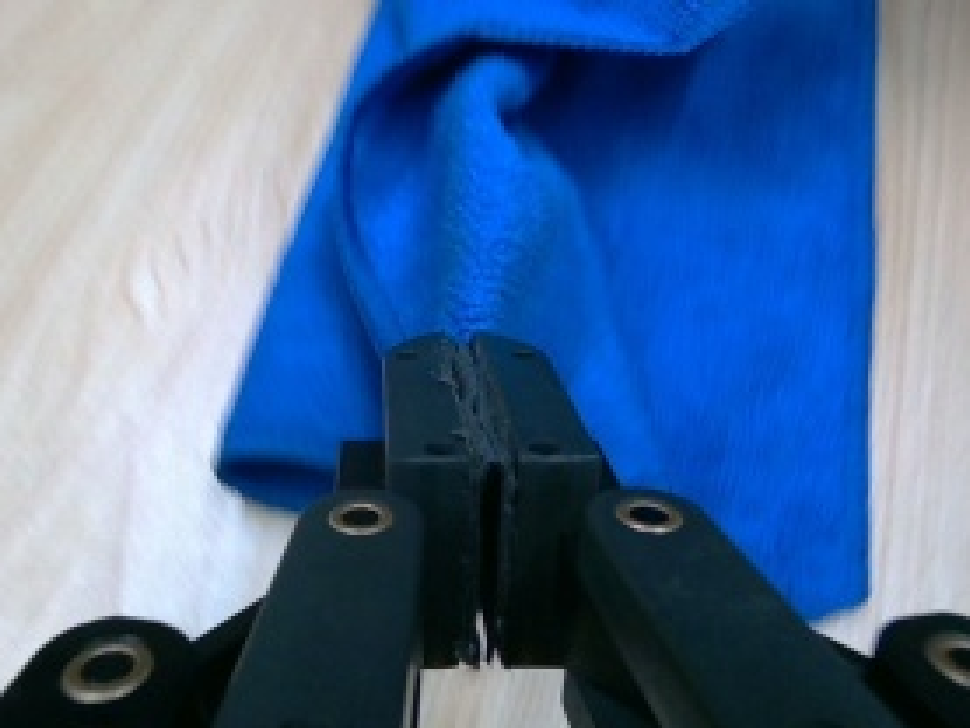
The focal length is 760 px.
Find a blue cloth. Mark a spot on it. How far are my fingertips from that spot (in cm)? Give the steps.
Where the fingertips would meet: at (475, 463), depth: about 11.2 cm
Blue cloth: at (670, 190), depth: about 18.5 cm
Forward = object depth - fingertip depth = 18.5 - 11.2 = 7.3 cm
Right of the fingertips: about 5.5 cm
Down from the fingertips: about -6.3 cm
Straight-line distance = sqrt(forward^2 + right^2 + down^2) = sqrt(7.3^2 + 5.5^2 + (-6.3)^2) = 11.1 cm
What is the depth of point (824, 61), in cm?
19.7
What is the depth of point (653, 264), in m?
0.176
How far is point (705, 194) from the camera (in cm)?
18.4
